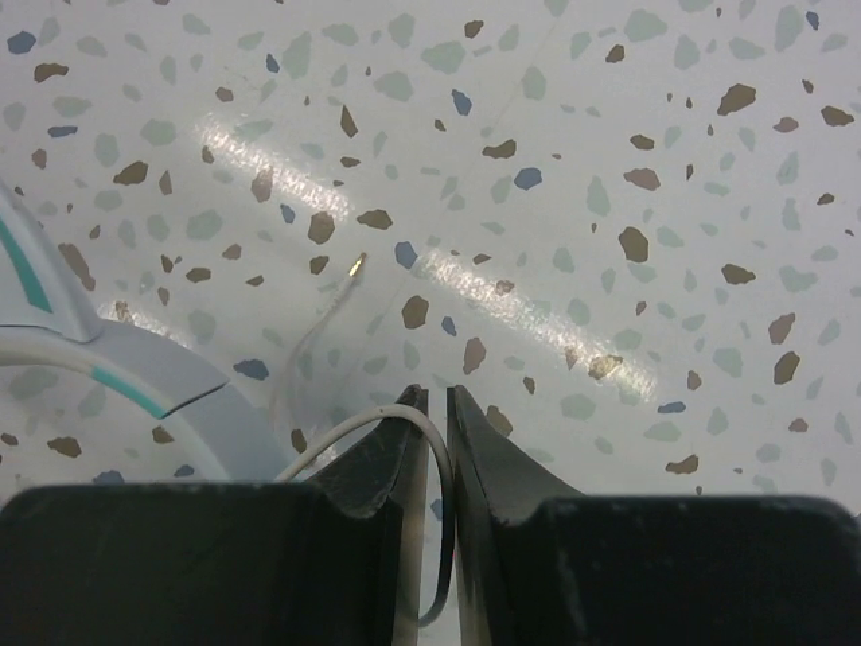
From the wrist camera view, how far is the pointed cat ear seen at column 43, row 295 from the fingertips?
I'd put it at 106 millimeters.

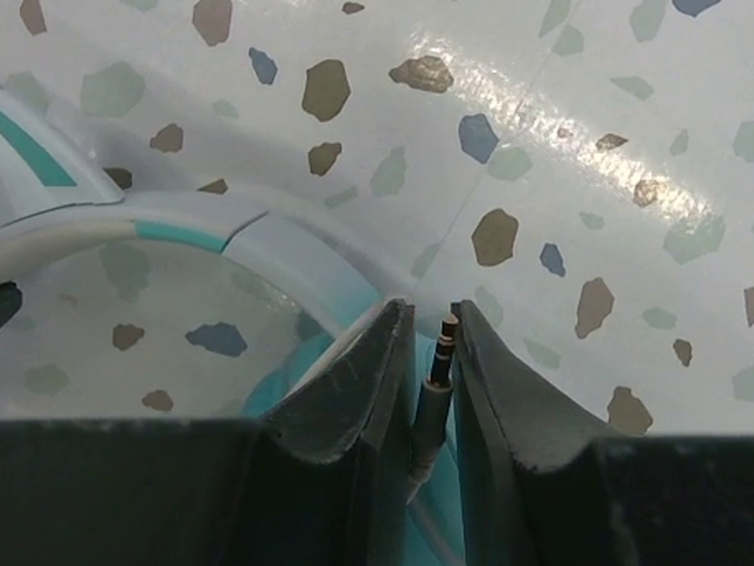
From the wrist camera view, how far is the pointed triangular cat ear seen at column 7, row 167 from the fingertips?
I'd put it at 110 millimeters.

